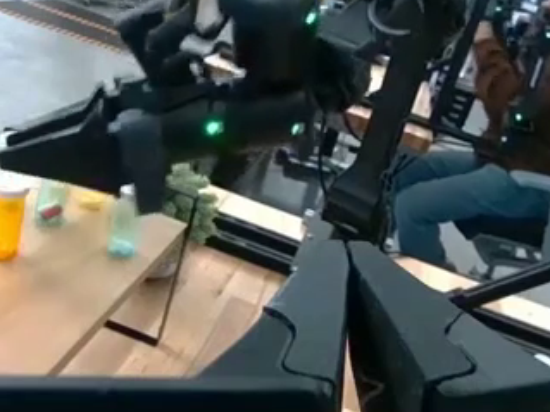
What is the distance between the camera and point (183, 78)?
a) 72.4 centimeters b) 19.7 centimeters c) 37.8 centimeters d) 138.7 centimeters
c
Compared to point (357, 302), how much farther from the lens is point (302, 187)?
a) 266.1 centimeters b) 525.8 centimeters
a
What distance separates point (261, 83) from the camera?
a) 37.6 centimeters b) 19.7 centimeters
a
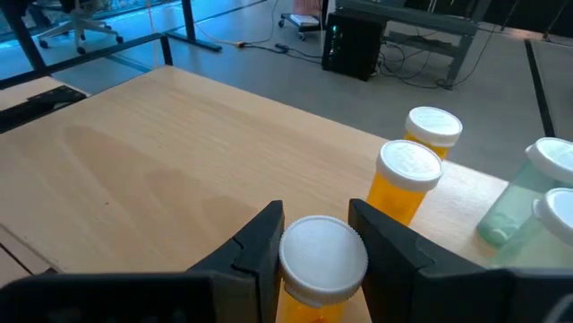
What is the distance between the camera and point (267, 231)?
a) 3.2 centimeters b) 7.8 centimeters c) 5.0 centimeters
b
Compared to point (363, 110), how much farther from the lens is point (471, 70)?
a) 69.0 centimeters b) 31.1 centimeters c) 46.3 centimeters
a
What distance separates point (326, 175) from the camera?
a) 6.4 centimeters b) 35.2 centimeters c) 19.9 centimeters d) 11.3 centimeters
c
